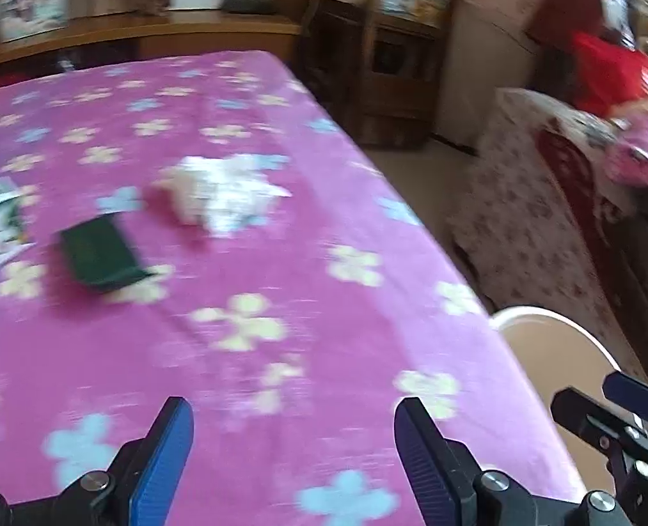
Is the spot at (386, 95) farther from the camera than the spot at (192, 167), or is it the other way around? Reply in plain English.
Of the spot at (386, 95) and the spot at (192, 167), the camera is farther from the spot at (386, 95).

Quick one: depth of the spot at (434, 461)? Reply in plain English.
Along the camera's viewing axis, the spot at (434, 461) is 81 mm out.

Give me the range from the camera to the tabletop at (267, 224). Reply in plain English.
The distance from the camera to the tabletop at (267, 224) comes out to 287 mm.

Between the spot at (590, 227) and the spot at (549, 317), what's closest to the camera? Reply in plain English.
Checking the spot at (590, 227) against the spot at (549, 317), the one with less depth is the spot at (549, 317).

